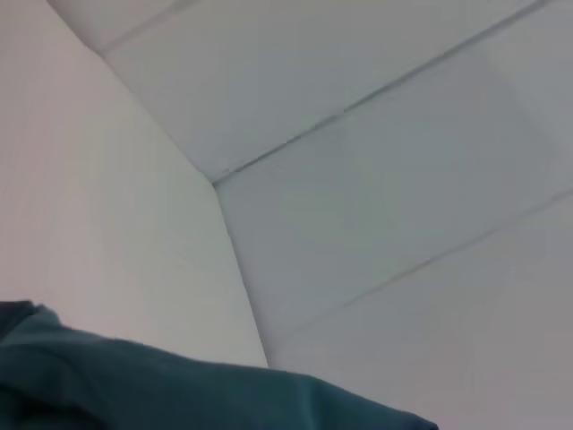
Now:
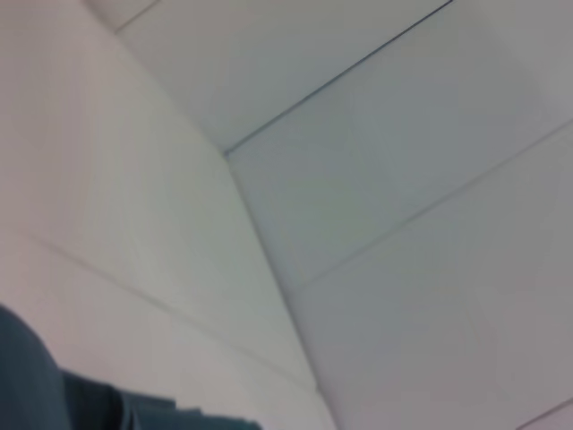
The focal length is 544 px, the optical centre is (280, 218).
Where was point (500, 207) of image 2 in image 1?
[510, 271]
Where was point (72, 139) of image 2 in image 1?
[14, 176]
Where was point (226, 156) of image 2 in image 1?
[215, 187]
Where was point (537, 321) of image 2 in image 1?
[545, 407]
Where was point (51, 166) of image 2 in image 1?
out of view
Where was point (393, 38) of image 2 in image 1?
[404, 76]
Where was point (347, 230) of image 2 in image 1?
[340, 281]
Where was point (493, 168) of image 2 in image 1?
[505, 227]
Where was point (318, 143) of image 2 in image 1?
[315, 182]
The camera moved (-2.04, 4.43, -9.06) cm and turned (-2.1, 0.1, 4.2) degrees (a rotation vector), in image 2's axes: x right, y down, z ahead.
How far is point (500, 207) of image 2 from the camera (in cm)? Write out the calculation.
Match in image 1: (510, 271)
Lens distortion: small
With the camera's turn undone = (510, 271) rotated by (2.1, -0.1, -4.2) degrees = (511, 234)
Disparity in y = 234 − 207 = 27 px
Pixels from centre = 234 − 218 = 16 px
Depth = (focal length × move down − pixels from centre × move ahead) ÷ disparity = (544 × 4.43 − 16 × (-9.06)) ÷ 27 = (2409.92 − (-144.96)) ÷ 27 = 2554.88 ÷ 27 = 94.6 cm
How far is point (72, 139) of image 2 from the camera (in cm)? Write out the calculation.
Match in image 1: (14, 176)
Lens distortion: small
With the camera's turn undone = (14, 176) rotated by (2.1, -0.1, -4.2) degrees = (9, 176)
Disparity in x = 9 − 72 = -63 px
Pixels from centre = 9 − 280 = -271 px
Depth = (focal length × move right − pixels from centre × move ahead) ÷ disparity = (544 × (-2.04) − (-271) × (-9.06)) ÷ (-63) = (-1109.76 − 2455.26) ÷ (-63) = -3565.02 ÷ (-63) = 56.6 cm
